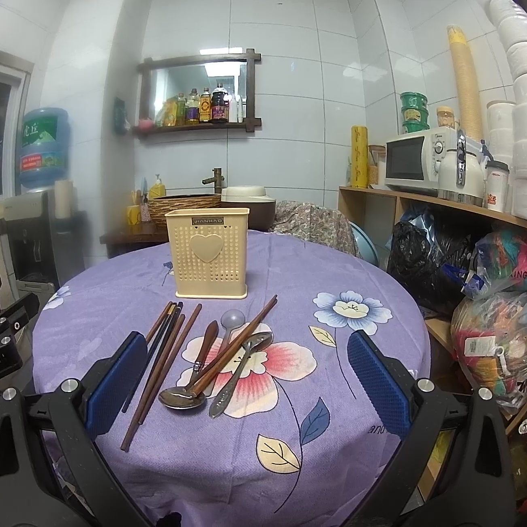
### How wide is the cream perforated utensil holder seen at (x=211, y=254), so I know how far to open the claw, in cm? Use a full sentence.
From the image, the width of the cream perforated utensil holder seen at (x=211, y=254) is estimated at 12.9 centimetres.

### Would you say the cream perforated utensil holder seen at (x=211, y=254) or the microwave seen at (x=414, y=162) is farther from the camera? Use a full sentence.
As for the cream perforated utensil holder seen at (x=211, y=254) and the microwave seen at (x=414, y=162), the farther away is the microwave.

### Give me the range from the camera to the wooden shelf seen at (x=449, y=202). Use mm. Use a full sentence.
The camera is separated from the wooden shelf seen at (x=449, y=202) by 541 millimetres.

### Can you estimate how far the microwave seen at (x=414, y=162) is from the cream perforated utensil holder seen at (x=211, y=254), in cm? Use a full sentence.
The vector from the cream perforated utensil holder seen at (x=211, y=254) to the microwave seen at (x=414, y=162) has a length of 92.8 centimetres.

